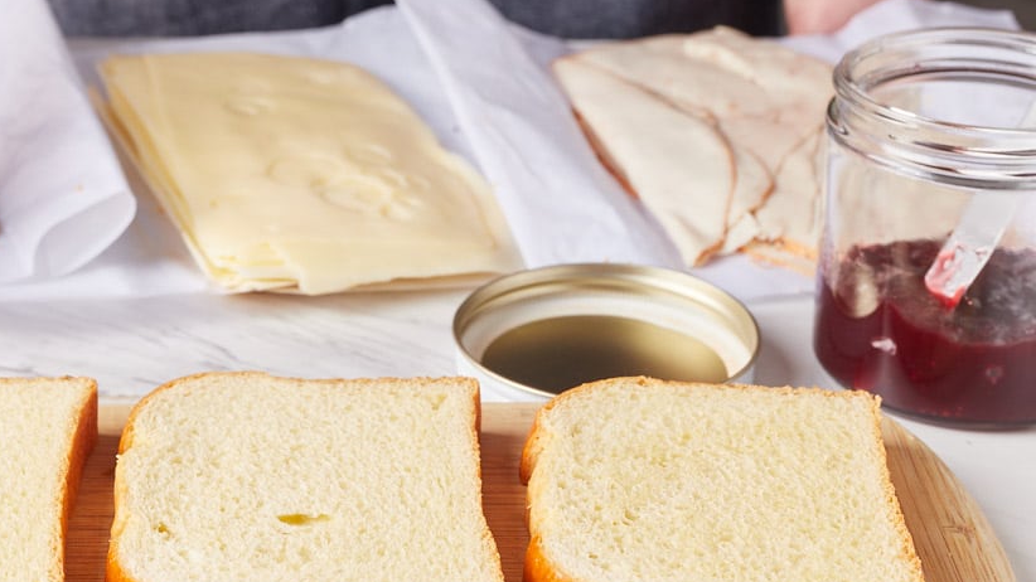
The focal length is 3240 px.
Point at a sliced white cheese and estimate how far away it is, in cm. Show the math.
Position in the image: (299, 174)
Opposite edges: (109, 97), (516, 258)
Apparent size = sqrt((516 - 109)**2 + (258 - 97)**2) = 438 px
Physical size ~ 16.2 cm
Distance = focal length * physical size / apparent size = 3240 * 16.2 / 438 = 119.8 cm
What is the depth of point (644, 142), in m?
1.231
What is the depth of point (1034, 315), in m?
1.068
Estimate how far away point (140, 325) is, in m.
1.131
